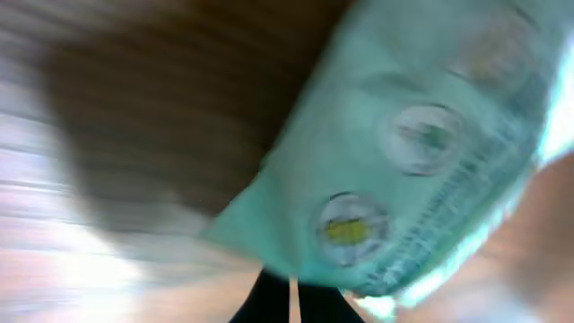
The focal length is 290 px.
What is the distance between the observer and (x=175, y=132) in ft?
0.219

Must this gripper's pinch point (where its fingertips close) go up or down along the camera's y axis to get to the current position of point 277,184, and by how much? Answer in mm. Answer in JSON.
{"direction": "up", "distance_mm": 29}

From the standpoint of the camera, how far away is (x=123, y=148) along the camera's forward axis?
65 mm

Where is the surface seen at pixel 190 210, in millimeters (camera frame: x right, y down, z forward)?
(-26, 14, 81)

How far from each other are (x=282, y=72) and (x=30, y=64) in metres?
0.047

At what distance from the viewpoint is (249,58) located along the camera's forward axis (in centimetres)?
6.2

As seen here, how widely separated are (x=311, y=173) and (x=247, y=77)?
2.7 cm

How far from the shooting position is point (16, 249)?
7.2cm

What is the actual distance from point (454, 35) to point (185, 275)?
0.333 ft

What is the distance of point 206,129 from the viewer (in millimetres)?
69

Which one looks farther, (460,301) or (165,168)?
(460,301)

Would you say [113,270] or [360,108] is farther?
[113,270]

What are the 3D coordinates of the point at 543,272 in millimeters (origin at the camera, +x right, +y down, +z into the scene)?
(178, 77, 198)

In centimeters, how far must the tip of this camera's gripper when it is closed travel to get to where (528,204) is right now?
12.4

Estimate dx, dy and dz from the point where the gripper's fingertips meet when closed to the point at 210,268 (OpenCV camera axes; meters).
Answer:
(-0.025, 0.001, 0.003)

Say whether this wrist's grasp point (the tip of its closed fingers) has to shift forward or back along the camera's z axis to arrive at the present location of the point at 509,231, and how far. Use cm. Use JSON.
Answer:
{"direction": "forward", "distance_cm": 5.1}

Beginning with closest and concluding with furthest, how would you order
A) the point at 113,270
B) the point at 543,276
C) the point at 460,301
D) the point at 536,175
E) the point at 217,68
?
the point at 217,68, the point at 113,270, the point at 536,175, the point at 460,301, the point at 543,276

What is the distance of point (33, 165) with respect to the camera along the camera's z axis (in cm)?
6.2

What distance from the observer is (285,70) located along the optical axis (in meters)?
0.066

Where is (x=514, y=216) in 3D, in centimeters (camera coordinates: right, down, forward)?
(11.0, 2.7, 13.8)

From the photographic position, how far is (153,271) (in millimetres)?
91

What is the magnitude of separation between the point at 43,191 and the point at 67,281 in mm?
33

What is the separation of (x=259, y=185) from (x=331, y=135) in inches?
0.86

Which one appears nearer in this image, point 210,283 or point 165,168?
point 165,168

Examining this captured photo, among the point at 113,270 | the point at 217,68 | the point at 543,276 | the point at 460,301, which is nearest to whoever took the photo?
the point at 217,68

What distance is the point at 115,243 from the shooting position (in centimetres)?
8.0

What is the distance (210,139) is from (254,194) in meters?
0.018
